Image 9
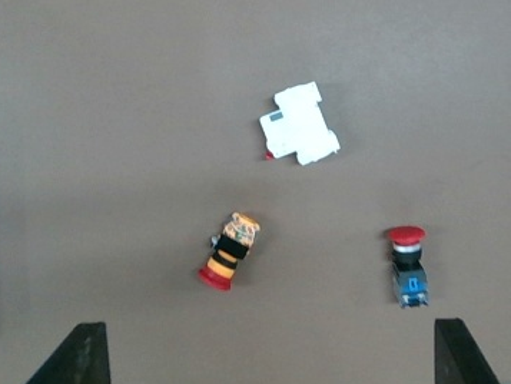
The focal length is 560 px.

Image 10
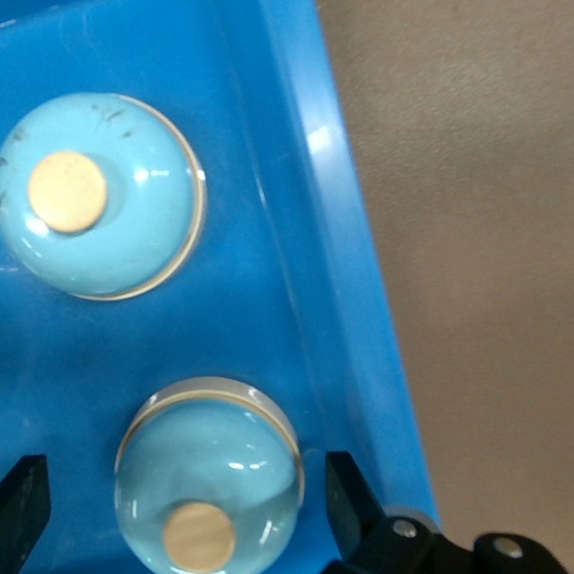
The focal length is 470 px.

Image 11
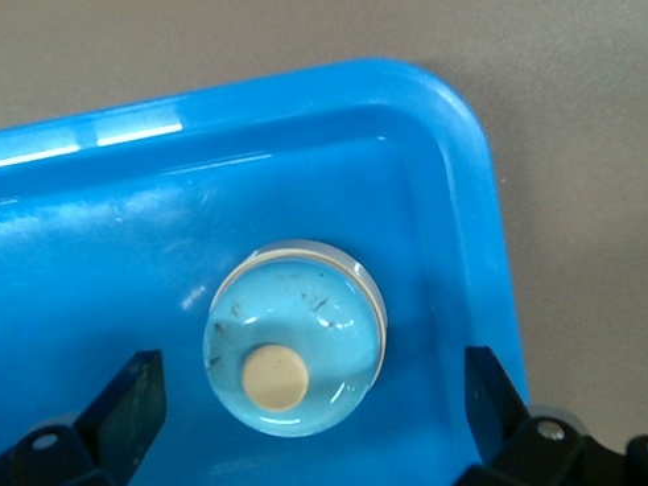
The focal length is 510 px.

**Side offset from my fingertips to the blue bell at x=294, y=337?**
5 millimetres to the left to line up with the blue bell at x=294, y=337.

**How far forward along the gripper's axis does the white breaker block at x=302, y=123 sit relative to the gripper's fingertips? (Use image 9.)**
Close to 402 millimetres.

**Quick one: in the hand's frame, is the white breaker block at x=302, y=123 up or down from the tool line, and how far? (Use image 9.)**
The white breaker block at x=302, y=123 is 18 millimetres up.

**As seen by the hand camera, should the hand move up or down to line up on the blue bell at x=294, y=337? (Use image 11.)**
It's up.

